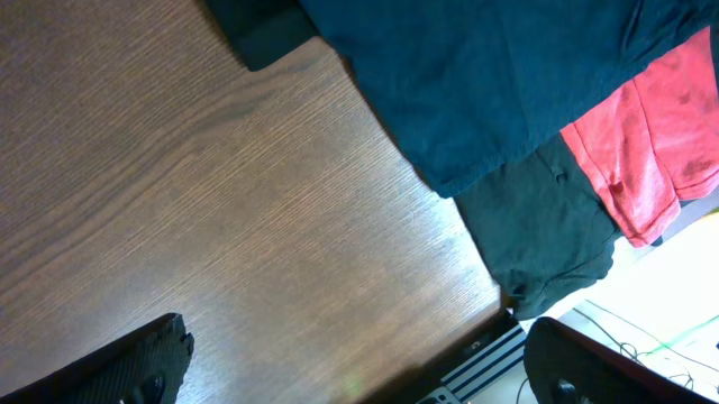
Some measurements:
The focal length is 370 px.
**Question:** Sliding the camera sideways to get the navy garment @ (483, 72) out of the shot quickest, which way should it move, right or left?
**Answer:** left

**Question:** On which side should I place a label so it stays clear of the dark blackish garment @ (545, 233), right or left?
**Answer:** left

